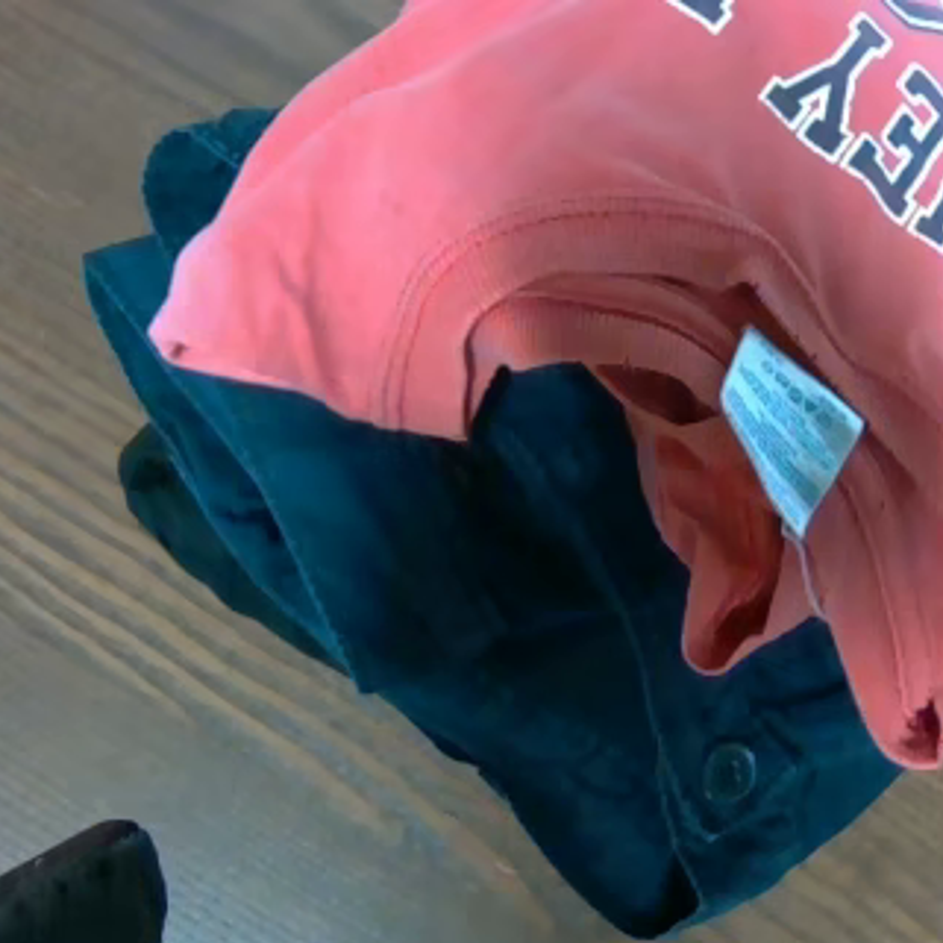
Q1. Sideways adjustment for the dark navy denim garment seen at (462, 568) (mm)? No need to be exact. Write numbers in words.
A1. thirty-seven millimetres to the left

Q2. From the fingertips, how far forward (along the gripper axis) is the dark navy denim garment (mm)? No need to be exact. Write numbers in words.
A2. one hundred thirty-five millimetres

